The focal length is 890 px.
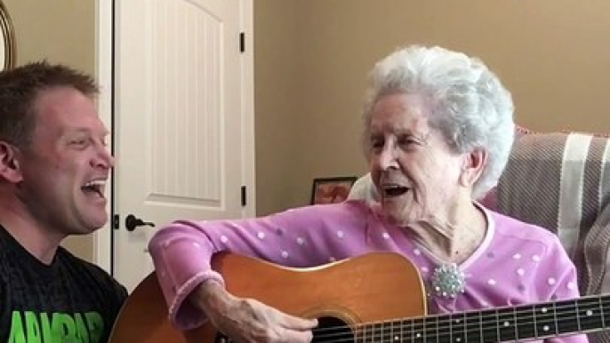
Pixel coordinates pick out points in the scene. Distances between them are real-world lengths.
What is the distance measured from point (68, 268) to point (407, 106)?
687 millimetres

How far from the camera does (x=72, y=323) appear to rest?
1.55 metres

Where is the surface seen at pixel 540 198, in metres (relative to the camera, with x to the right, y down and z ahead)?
(0.48, 0.05, 1.81)

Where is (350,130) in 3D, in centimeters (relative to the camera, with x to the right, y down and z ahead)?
(22, -20, 426)

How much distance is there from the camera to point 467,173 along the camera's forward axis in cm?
161

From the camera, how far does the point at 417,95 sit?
5.12 feet

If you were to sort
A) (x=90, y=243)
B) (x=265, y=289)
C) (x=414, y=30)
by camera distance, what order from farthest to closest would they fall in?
(x=414, y=30) > (x=90, y=243) > (x=265, y=289)

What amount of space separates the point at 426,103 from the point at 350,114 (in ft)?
8.92

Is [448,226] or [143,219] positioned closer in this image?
[448,226]

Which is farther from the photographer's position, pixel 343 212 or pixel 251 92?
pixel 251 92

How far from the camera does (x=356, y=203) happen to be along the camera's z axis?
1.65m

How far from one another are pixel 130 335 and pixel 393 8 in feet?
9.55

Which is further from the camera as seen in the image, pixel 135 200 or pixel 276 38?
pixel 276 38

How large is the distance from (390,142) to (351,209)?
150 millimetres

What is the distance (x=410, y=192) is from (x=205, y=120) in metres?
2.38

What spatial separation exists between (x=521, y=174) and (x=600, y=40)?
6.47 feet

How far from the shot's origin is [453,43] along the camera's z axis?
3959 millimetres

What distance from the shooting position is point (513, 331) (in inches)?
48.8

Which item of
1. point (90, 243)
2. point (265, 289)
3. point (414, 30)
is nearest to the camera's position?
point (265, 289)

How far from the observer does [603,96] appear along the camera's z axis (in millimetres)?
3555

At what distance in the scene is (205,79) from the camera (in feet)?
12.6

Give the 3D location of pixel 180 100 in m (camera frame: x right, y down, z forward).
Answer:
(-0.50, -0.29, 3.64)

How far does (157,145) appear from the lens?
348 centimetres
